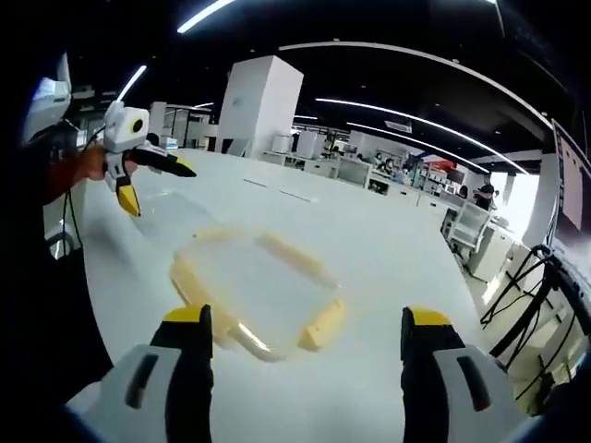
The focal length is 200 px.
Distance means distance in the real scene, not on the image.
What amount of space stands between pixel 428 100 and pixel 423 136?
1.885m

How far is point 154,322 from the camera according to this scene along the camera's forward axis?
12.2 centimetres

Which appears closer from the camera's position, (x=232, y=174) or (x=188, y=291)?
(x=188, y=291)

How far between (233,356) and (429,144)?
6275mm

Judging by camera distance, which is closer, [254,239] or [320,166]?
[254,239]

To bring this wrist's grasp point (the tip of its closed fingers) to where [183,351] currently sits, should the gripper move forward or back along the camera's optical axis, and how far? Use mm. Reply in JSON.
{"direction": "back", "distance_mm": 71}

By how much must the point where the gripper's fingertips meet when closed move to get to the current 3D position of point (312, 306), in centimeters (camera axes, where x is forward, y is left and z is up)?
(7.4, 0.5, -3.5)

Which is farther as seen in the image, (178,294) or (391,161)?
(391,161)

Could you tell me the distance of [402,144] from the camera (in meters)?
4.697

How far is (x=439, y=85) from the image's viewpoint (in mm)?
2150

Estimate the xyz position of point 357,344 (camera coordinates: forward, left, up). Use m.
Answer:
(0.160, -0.050, -0.117)

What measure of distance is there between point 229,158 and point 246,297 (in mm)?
1313

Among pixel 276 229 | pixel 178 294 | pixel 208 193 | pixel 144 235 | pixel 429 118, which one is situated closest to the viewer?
pixel 178 294

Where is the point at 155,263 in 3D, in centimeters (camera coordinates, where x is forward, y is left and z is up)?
(19.3, 19.5, -5.0)

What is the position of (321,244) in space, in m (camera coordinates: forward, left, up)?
(0.349, -0.027, -0.034)

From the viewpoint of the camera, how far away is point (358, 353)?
0.151 meters

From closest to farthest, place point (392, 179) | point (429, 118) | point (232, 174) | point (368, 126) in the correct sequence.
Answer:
point (232, 174), point (392, 179), point (429, 118), point (368, 126)

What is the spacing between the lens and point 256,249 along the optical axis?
0.939 ft

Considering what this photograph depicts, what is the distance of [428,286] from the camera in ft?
0.901

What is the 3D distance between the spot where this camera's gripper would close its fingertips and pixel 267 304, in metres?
0.088

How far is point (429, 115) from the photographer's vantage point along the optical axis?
350.5 cm

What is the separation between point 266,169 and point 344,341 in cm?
103.2

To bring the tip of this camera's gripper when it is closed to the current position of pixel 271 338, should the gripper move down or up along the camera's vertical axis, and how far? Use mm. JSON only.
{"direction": "down", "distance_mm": 47}

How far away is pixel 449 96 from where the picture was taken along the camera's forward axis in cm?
229.9

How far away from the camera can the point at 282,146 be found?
296.8 centimetres

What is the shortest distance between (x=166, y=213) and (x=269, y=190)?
0.356 metres

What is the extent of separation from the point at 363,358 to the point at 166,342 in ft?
0.531
